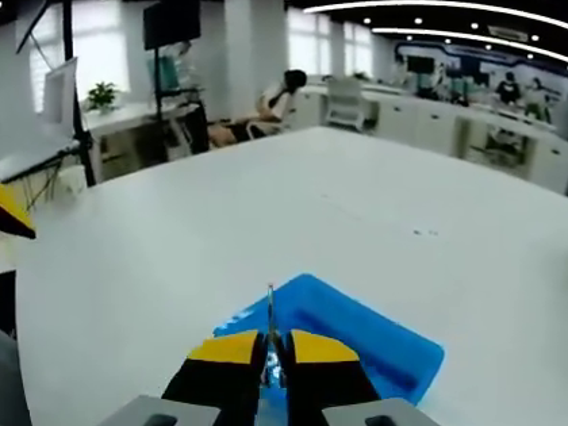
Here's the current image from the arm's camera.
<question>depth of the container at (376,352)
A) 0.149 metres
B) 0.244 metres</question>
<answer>B</answer>
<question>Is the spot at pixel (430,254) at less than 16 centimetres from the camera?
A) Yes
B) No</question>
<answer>B</answer>
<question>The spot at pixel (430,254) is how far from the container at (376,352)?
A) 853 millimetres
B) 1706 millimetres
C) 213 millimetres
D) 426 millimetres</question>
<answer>C</answer>
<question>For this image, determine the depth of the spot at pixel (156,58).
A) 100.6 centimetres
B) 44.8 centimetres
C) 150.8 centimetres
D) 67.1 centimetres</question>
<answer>C</answer>
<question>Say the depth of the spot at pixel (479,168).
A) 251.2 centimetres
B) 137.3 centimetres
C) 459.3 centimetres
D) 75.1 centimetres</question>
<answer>D</answer>
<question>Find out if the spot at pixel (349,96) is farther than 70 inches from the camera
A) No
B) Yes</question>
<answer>B</answer>
